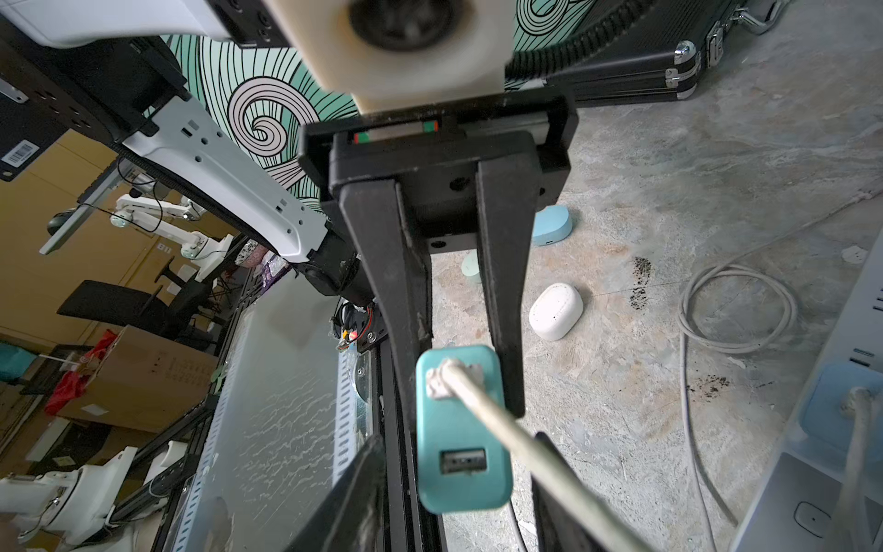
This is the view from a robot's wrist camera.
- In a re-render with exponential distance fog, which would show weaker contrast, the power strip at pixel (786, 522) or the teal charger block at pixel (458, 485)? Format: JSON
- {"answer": "the power strip"}
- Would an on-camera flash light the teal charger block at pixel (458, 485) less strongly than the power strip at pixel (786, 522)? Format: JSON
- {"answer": "no"}
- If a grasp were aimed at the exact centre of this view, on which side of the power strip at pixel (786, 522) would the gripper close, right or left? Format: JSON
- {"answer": "left"}
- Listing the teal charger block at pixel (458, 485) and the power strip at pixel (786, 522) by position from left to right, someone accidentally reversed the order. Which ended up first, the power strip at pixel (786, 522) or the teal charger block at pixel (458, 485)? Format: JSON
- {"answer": "the power strip"}
